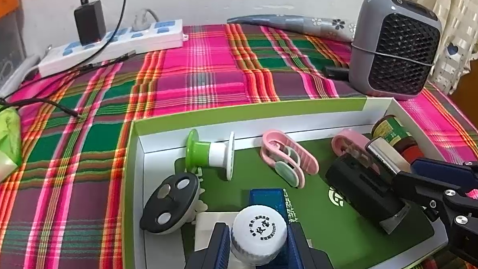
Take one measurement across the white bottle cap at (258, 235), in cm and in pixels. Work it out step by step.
Real size ≈ 2.9 cm
Opposite edges: (253, 264), (264, 206)
Size in the image = √((264 − 253)² + (264 − 206)²) = 59 px
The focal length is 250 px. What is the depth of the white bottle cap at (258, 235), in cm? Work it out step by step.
Depth = focal length × real size / size in the image = 250 × 2.9 / 59 = 12.3 cm
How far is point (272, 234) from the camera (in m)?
0.112
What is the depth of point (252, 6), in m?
0.497
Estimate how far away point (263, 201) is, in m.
0.151
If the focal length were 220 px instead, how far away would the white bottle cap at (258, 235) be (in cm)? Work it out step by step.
Depth = focal length × real size / size in the image = 220 × 2.9 / 59 = 10.8 cm
